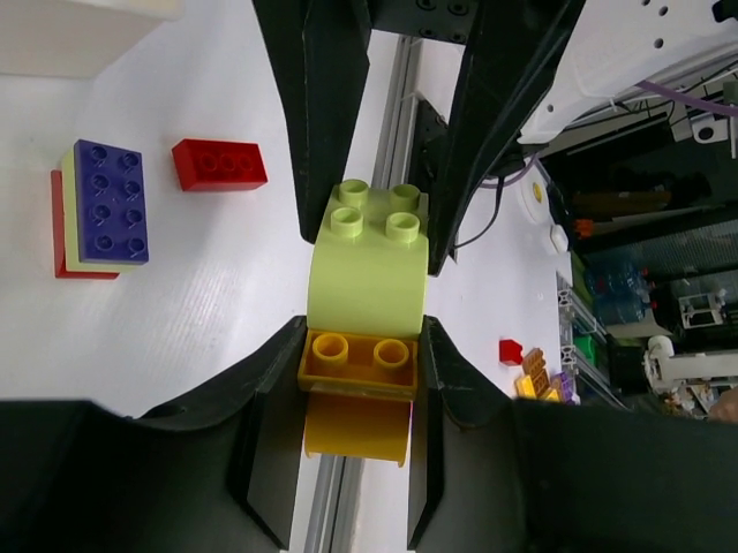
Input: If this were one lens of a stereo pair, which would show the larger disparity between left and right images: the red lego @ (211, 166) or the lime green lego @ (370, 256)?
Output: the lime green lego
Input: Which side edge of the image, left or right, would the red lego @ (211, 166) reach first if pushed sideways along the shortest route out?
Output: left
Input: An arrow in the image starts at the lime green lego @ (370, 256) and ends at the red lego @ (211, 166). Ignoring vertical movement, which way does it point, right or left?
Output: left
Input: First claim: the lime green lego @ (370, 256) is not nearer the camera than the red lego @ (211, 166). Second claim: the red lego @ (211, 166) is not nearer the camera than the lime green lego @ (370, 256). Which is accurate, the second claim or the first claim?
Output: the second claim
